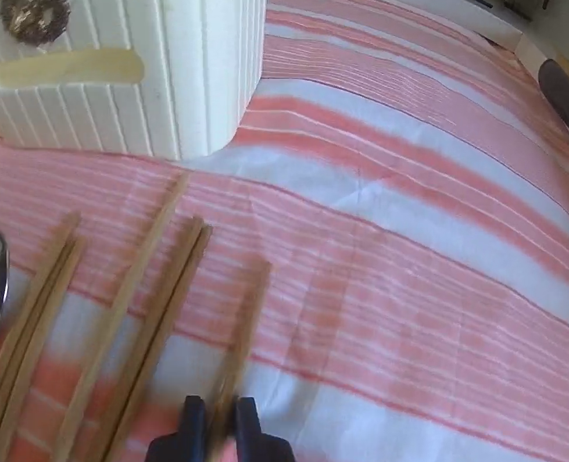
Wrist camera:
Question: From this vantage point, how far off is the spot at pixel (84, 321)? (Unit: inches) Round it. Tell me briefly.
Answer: About 5 inches.

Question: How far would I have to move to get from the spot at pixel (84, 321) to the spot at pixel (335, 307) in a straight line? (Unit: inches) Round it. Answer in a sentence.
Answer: It's about 4 inches.

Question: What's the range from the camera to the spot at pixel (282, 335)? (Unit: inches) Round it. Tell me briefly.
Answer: Maybe 5 inches.

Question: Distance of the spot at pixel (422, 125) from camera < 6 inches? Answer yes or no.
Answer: no

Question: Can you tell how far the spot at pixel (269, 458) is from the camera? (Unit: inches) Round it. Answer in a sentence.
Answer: It's about 3 inches away.

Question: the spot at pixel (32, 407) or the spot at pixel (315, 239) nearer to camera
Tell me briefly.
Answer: the spot at pixel (32, 407)

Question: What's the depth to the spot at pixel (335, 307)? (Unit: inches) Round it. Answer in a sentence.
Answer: I'd say 6 inches.

